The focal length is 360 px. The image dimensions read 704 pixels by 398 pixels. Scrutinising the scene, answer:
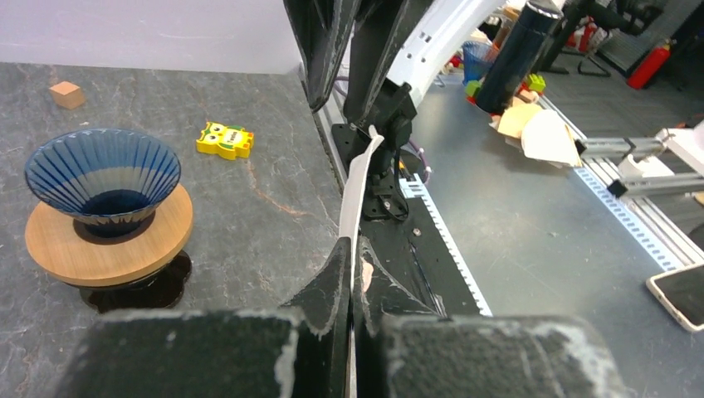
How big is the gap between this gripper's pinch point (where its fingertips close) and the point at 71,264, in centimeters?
24.4

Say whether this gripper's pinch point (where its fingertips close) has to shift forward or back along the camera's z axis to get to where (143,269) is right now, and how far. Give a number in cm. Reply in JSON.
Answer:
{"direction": "forward", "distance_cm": 12.9}

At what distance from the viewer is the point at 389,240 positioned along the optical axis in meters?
0.471

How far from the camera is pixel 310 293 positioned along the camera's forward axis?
89 millimetres

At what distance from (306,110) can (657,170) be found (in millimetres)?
736

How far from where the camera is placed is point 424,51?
0.426 metres

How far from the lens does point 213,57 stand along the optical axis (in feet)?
2.140

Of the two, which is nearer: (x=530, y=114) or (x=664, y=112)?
(x=530, y=114)

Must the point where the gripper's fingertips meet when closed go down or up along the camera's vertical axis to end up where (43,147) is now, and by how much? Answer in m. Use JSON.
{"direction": "up", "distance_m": 0.057}

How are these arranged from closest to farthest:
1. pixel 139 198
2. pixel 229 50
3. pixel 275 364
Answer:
pixel 275 364 < pixel 139 198 < pixel 229 50

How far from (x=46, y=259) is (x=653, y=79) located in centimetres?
464.4

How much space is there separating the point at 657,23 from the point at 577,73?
863mm

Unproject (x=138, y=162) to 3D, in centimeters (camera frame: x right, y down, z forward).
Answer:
(-18.7, -3.3, 30.4)

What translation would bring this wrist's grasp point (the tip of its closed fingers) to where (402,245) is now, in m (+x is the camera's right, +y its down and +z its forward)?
(0.060, 0.041, 0.320)

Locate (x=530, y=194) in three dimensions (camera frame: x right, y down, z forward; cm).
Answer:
(29.0, -1.0, 60.1)

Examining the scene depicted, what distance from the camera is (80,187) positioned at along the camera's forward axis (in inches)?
11.26

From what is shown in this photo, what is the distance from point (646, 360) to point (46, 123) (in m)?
0.823

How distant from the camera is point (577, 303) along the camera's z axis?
467 millimetres

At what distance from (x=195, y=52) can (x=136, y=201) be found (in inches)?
17.03

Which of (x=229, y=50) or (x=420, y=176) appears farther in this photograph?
(x=229, y=50)

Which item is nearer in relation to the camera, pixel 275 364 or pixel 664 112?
pixel 275 364

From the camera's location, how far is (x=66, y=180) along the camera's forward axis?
273mm

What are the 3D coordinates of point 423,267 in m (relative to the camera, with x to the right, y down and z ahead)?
(0.083, 0.084, 0.452)

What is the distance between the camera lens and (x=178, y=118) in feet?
1.764

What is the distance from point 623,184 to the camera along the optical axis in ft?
2.103

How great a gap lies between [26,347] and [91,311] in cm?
4.9

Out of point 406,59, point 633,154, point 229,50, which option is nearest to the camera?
point 406,59
